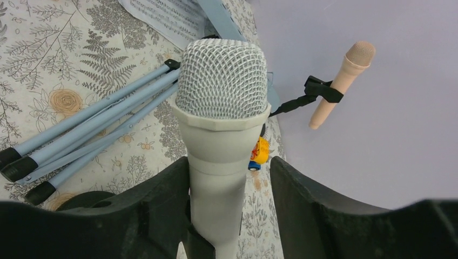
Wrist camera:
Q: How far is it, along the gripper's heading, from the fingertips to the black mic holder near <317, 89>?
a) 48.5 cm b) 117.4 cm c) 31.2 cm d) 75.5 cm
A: c
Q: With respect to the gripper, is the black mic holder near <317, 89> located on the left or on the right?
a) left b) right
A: b
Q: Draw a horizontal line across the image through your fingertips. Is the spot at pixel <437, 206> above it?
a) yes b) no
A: b
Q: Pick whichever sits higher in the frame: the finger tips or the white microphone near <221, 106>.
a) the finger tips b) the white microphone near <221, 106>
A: b
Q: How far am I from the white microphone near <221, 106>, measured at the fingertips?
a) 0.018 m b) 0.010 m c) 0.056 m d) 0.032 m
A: c
